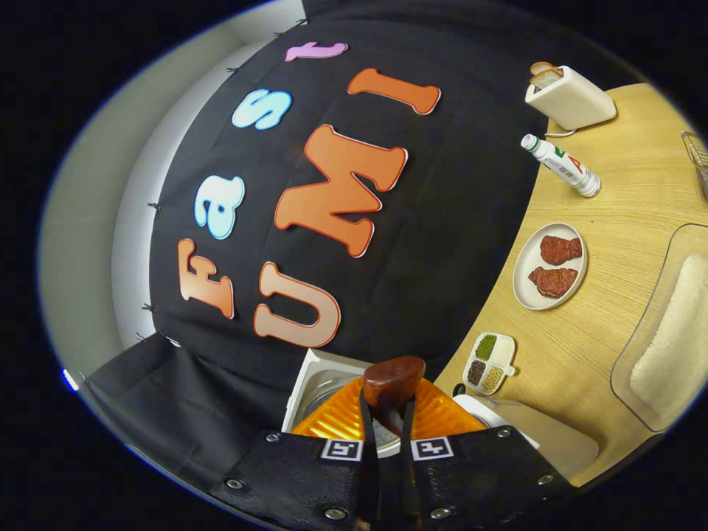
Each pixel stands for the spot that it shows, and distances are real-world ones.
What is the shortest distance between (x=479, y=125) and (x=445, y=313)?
27.92 inches

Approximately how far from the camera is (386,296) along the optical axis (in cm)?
72.3

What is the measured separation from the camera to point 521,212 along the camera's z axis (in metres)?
0.589

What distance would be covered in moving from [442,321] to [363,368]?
52.5 centimetres

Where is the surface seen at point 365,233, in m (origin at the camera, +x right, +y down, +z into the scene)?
(0.032, -0.104, 0.670)

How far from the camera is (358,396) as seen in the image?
10.6cm

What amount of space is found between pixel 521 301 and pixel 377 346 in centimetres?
52.5

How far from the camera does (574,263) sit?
0.299 meters

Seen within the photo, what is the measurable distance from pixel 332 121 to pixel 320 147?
110 millimetres

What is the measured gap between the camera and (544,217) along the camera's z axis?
0.443m

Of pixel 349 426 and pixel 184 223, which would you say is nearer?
pixel 349 426

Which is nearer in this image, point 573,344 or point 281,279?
point 573,344

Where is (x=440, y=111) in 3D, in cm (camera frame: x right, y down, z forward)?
(24.4, -54.1, 54.3)

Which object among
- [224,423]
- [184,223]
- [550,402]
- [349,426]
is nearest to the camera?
[349,426]

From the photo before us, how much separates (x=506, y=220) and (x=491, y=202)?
80 mm

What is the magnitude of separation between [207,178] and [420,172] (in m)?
0.743

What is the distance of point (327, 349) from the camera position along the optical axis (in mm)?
816

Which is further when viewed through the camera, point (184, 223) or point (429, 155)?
point (184, 223)

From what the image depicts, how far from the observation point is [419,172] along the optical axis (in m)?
0.607

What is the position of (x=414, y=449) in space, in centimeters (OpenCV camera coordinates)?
(1.8, 7.1, 5.5)

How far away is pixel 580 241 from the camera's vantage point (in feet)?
0.943

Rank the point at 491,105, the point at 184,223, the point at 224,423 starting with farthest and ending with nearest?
1. the point at 184,223
2. the point at 224,423
3. the point at 491,105

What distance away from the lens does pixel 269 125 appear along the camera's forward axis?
61.9cm
